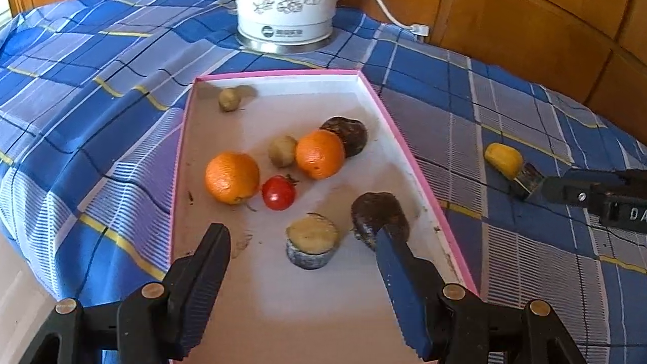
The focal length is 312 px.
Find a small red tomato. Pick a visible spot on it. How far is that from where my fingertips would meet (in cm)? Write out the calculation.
Where the fingertips would meet: pixel (301, 228), depth ≈ 13.1 cm
Small red tomato: pixel (278, 192), depth ≈ 22.4 cm
Ahead = object depth - fingertip depth = 22.4 - 13.1 = 9.3 cm
Right of the fingertips ≈ -1.7 cm
Down from the fingertips ≈ -0.2 cm
Distance = √(ahead² + right² + down²) = √(9.3² + (-1.7)² + (-0.2)²) = 9.5 cm
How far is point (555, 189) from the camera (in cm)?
16.6
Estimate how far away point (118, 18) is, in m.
0.55
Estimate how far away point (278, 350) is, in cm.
16.1
